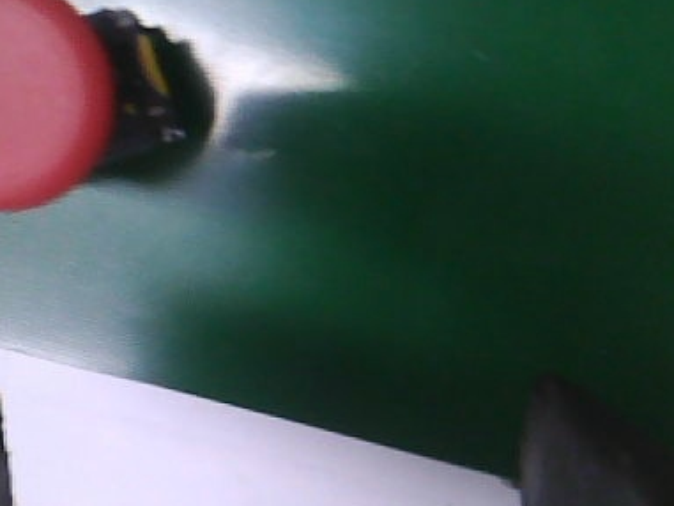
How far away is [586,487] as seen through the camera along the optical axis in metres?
0.100

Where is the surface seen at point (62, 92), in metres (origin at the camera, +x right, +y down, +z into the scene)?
(-0.040, -0.024, 0.125)

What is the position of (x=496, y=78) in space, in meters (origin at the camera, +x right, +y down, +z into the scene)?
(0.037, -0.041, 0.203)

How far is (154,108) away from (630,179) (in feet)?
0.364

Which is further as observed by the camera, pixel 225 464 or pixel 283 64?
pixel 225 464

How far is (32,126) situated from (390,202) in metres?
0.101

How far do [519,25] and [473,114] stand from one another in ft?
0.073

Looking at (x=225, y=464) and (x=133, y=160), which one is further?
(x=225, y=464)

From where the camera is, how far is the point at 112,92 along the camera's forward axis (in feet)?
0.427

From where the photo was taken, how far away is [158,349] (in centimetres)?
21.2

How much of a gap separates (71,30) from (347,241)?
0.322ft

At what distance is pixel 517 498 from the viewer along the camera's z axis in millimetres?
294

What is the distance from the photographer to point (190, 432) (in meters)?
0.289

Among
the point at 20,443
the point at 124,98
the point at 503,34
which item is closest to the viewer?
the point at 124,98

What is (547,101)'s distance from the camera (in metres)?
0.204

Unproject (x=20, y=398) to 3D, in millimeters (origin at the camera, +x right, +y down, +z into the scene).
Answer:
(-106, 49, 287)

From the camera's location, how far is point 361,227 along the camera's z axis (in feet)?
0.682

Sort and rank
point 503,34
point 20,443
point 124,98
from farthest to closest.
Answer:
point 20,443, point 503,34, point 124,98

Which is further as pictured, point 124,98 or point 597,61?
point 597,61

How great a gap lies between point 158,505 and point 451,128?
0.551 ft

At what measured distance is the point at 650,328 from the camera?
0.696 feet

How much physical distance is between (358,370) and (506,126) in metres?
0.068

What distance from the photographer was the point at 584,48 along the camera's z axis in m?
0.202
